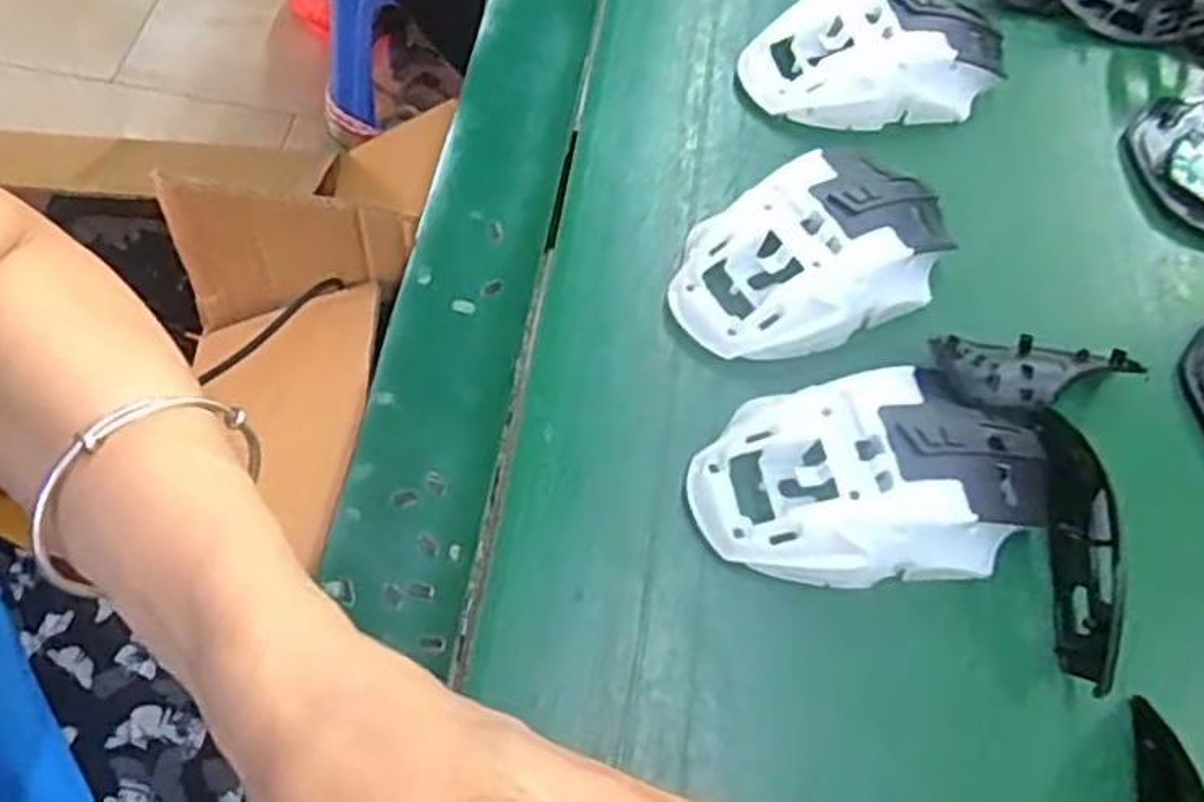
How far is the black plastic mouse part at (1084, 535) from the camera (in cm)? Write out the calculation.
Edges: (1074, 426), (1096, 697)
True size ~ 8.8 cm
Size in pixels = sqrt((1096 - 1074)**2 + (697 - 426)**2) = 272 px
Focal length ~ 920 px
Depth = focal length * true size / size in pixels = 920 * 8.8 / 272 = 29.8 cm
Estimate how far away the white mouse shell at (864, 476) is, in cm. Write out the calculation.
Edges: (685, 494), (1043, 462)
True size ~ 11.8 cm
Size in pixels = sqrt((1043 - 685)**2 + (494 - 462)**2) = 359 px
Depth = focal length * true size / size in pixels = 920 * 11.8 / 359 = 30.2 cm
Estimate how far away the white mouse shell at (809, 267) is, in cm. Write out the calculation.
Edges: (673, 319), (935, 196)
True size ~ 10.9 cm
Size in pixels = sqrt((935 - 673)**2 + (319 - 196)**2) = 289 px
Depth = focal length * true size / size in pixels = 920 * 10.9 / 289 = 34.7 cm
